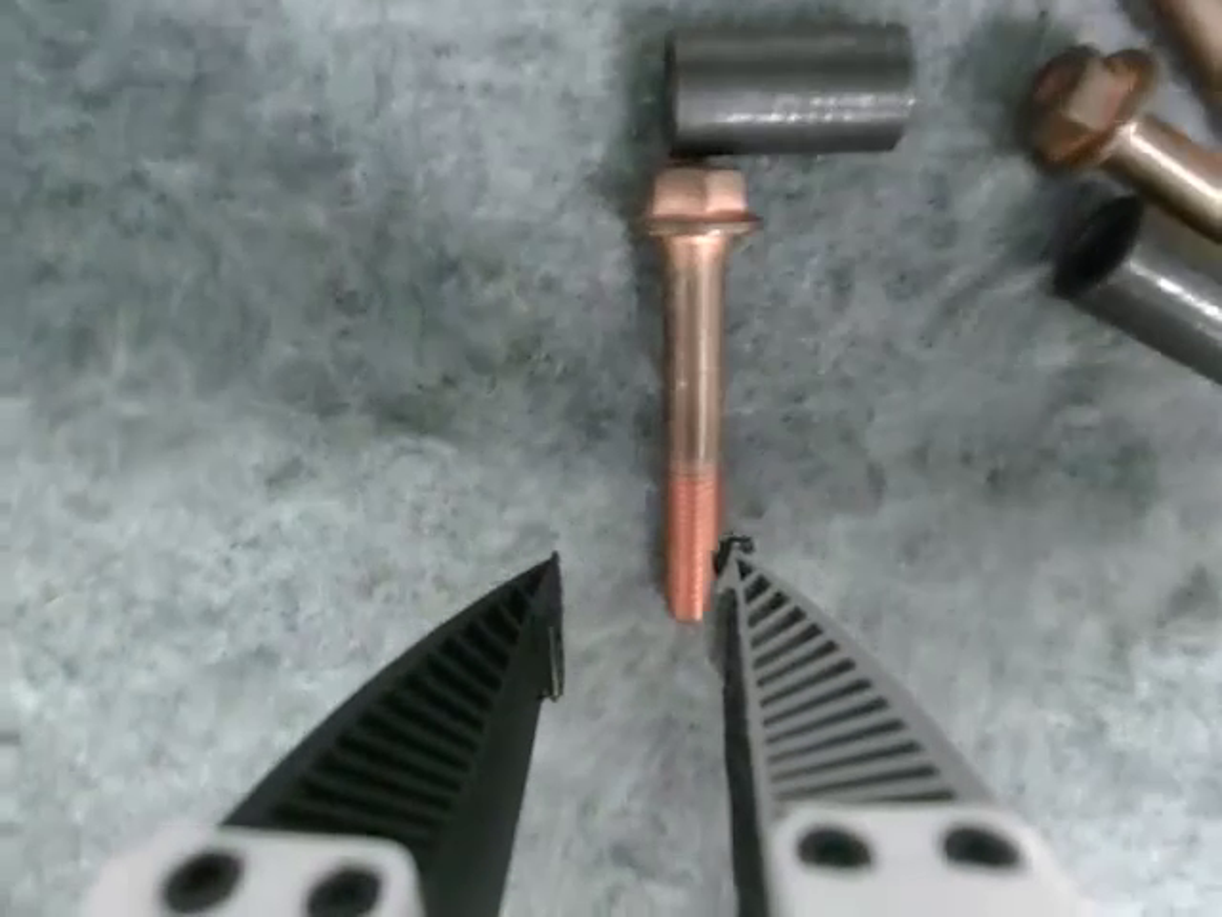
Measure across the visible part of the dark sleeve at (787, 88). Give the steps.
Physical size: about 3.5 cm
Opposite edges: (667, 92), (913, 84)
Apparent size = sqrt((913 - 667)^2 + (92 - 84)^2) = 246 px
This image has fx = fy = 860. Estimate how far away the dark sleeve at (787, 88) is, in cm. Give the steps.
Depth = focal length * physical size / apparent size = 860 * 3.5 / 246 = 12.2 cm
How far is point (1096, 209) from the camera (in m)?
0.141
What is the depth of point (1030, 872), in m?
0.069
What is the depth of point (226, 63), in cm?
12.9
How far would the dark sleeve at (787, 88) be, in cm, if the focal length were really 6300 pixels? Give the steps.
Depth = focal length * physical size / apparent size = 6300 * 3.5 / 246 = 89.6 cm
